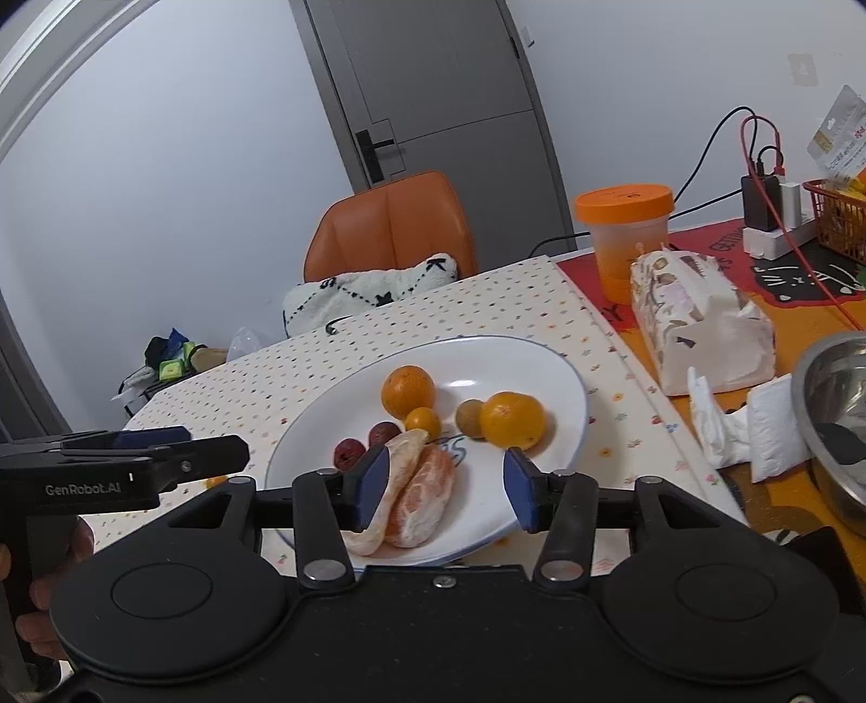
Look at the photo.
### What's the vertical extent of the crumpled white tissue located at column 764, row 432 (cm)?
3.7

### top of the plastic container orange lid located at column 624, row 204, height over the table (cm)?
10.3

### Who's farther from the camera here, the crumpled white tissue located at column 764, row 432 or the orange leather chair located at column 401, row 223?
orange leather chair

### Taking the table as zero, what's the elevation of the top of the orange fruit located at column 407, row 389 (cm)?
4.2

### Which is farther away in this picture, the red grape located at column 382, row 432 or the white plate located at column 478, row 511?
red grape

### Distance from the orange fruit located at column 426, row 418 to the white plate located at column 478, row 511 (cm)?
7.8

